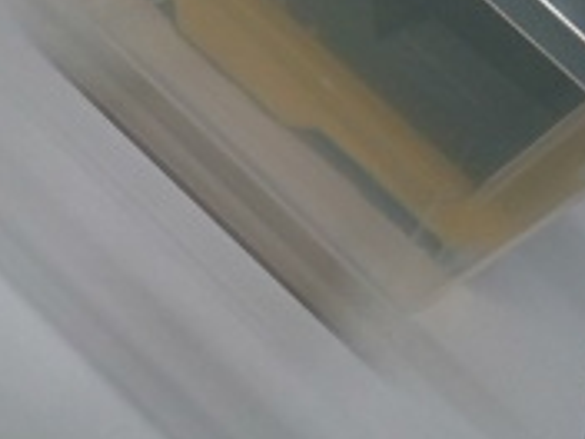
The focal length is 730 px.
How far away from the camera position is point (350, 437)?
0.592ft

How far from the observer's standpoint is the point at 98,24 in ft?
0.73

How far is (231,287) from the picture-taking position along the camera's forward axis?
187mm

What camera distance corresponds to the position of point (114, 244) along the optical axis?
17.2 centimetres

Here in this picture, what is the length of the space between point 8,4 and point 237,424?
0.14 m

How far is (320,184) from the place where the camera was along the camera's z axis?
24.0 cm

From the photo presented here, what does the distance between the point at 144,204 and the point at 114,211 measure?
0.40 inches

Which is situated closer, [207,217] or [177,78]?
[207,217]

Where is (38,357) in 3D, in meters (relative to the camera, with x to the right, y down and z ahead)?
(-0.052, 0.028, 0.140)

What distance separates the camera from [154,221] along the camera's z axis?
0.18 meters

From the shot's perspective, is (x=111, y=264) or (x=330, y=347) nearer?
(x=111, y=264)

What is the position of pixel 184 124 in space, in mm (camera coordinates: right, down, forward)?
(-33, -29, 218)

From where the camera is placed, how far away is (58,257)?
6.24 inches

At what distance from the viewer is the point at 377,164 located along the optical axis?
0.24 metres

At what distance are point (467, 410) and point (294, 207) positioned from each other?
7.7cm

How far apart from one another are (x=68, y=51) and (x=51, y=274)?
81mm

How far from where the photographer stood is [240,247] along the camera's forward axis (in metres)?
0.20

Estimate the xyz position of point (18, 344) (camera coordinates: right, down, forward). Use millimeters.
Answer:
(-56, 25, 139)

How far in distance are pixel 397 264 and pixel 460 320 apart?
2.7 cm

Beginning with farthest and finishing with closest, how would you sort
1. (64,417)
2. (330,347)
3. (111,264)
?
(330,347) > (111,264) > (64,417)

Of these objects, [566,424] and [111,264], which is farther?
[566,424]

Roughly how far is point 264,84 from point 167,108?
3.9 cm

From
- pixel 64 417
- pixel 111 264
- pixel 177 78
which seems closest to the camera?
pixel 64 417
